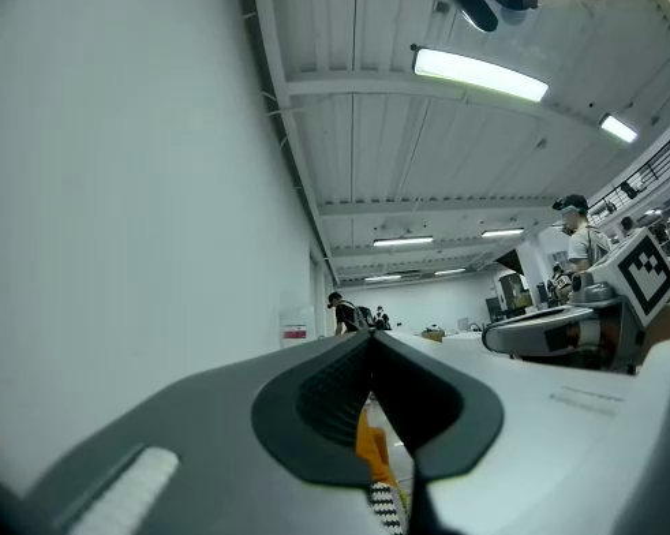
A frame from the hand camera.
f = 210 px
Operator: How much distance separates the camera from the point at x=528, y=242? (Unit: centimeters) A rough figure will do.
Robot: Close to 398 centimeters.
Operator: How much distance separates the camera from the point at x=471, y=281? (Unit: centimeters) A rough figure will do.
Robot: Close to 522 centimeters.
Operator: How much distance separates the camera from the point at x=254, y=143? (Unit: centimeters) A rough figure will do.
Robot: Close to 123 centimeters.
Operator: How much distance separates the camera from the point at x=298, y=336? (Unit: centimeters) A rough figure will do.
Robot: Close to 155 centimeters.
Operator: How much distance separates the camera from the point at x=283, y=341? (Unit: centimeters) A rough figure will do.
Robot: Close to 157 centimeters.
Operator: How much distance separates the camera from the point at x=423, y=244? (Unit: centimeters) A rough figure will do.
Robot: Close to 435 centimeters.
